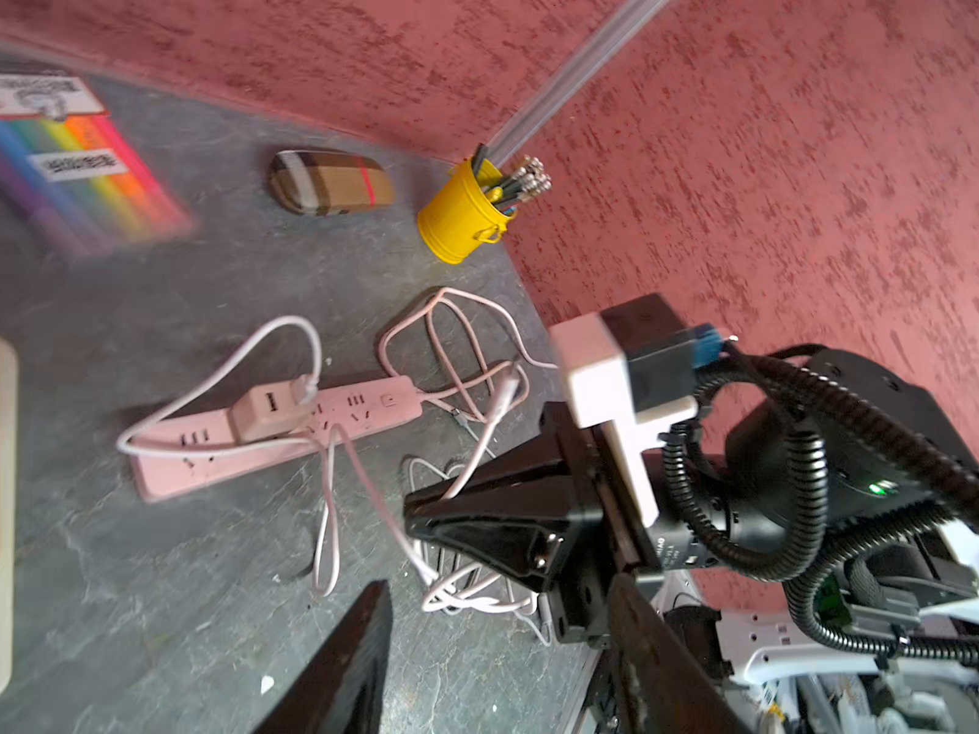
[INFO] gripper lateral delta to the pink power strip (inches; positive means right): -5
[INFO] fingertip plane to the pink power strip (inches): 11
